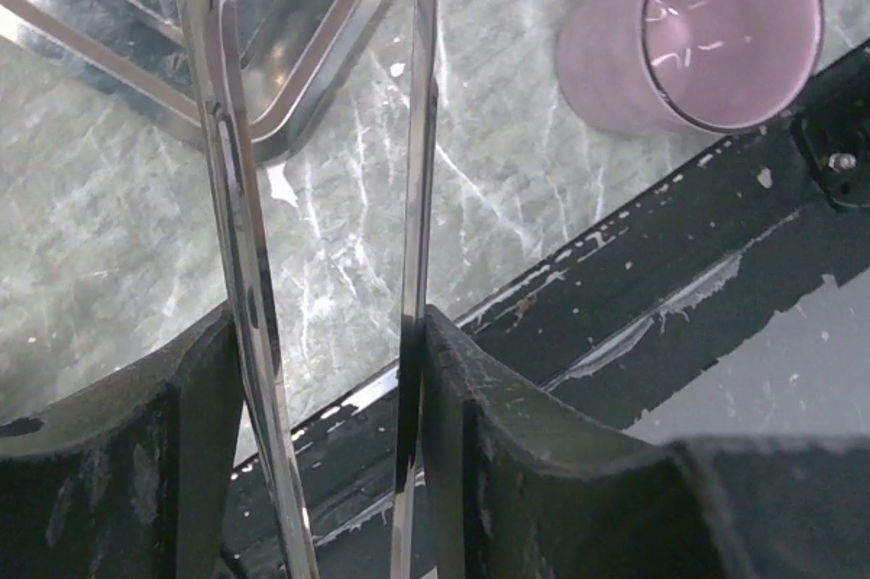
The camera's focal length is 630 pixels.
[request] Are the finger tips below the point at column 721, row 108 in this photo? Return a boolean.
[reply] true
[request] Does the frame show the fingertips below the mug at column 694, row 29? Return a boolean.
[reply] true
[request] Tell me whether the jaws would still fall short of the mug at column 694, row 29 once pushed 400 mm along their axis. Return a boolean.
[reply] false
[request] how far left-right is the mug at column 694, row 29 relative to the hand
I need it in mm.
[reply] right by 186
